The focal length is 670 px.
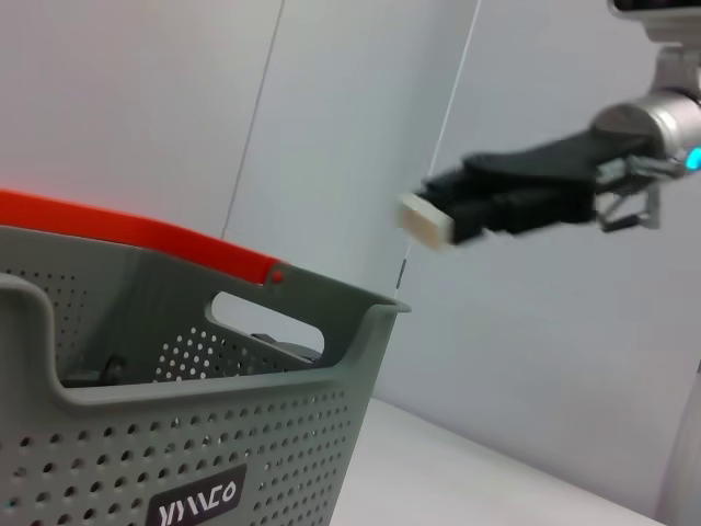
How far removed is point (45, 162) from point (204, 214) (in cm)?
16.1

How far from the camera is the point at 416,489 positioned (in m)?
0.662

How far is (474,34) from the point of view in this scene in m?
0.928

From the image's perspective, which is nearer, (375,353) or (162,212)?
(375,353)

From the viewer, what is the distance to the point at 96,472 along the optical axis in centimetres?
23.7

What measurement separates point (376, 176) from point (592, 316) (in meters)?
0.325

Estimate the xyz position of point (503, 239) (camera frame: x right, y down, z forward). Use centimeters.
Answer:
(21.5, -3.8, 90.0)

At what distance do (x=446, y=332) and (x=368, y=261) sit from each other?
6.18 inches

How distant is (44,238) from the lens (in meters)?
0.470

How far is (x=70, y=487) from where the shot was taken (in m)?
0.229

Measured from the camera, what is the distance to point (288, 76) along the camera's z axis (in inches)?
25.67

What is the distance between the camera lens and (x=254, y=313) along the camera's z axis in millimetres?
737

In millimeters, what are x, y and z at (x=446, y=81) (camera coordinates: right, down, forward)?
(142, -257, 927)

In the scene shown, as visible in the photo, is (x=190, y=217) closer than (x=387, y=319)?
No

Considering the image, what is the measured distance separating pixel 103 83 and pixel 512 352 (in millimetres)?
615

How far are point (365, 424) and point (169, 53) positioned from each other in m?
0.501

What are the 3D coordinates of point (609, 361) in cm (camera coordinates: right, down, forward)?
(33.1, 11.7, 83.8)

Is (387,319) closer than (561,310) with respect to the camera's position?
Yes

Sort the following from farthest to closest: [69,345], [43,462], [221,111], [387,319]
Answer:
[221,111]
[69,345]
[387,319]
[43,462]

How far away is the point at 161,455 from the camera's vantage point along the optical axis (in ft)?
0.850

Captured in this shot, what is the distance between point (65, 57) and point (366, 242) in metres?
0.470

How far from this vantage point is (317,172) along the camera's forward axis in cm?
73.1

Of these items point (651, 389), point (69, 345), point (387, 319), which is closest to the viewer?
point (387, 319)
